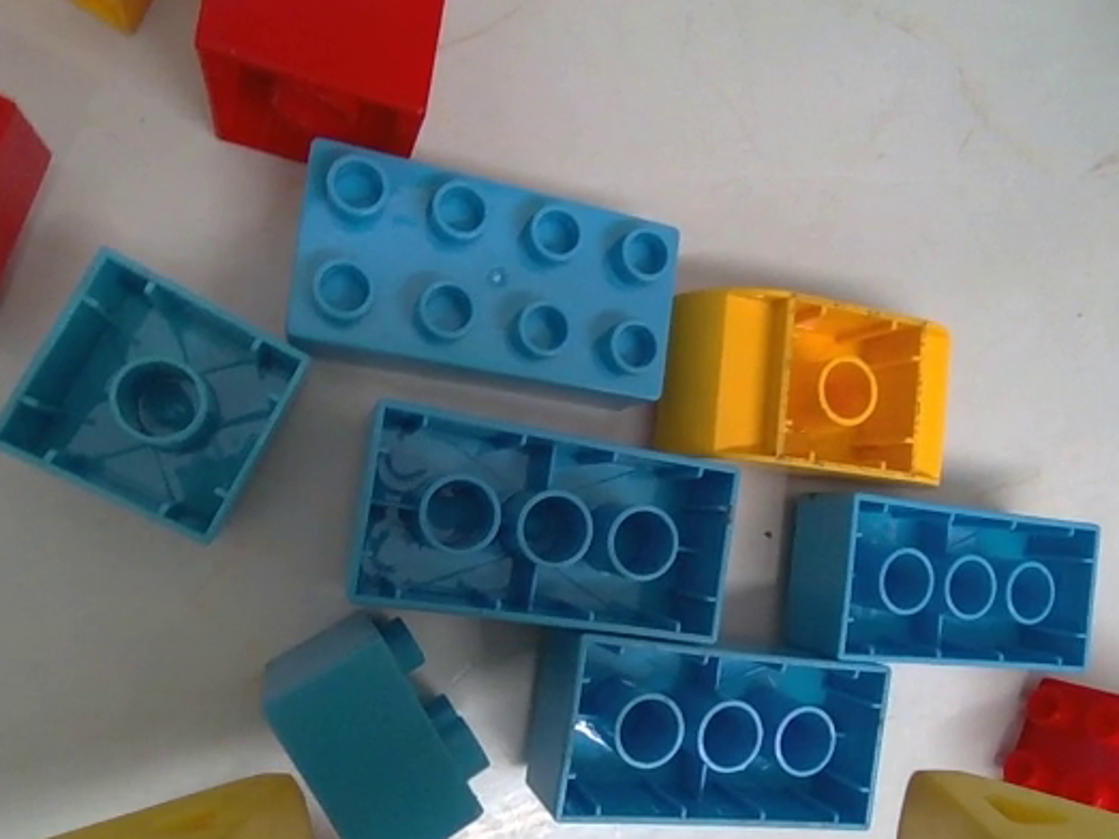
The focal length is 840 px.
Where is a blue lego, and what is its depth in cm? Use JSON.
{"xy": [152, 399], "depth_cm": 12.5}
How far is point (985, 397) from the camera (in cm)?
19.7
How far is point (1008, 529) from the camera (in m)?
0.18
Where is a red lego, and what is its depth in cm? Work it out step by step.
Position in the image: (300, 65)
Edges: (204, 75), (431, 75)
Size in the image = 431 − 204 = 227 px
Real size ≈ 3.3 cm
Depth = focal length × real size / size in the image = 840 × 3.3 / 227 = 12.2 cm
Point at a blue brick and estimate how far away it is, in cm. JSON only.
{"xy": [895, 581], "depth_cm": 16.9}
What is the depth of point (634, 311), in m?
0.15
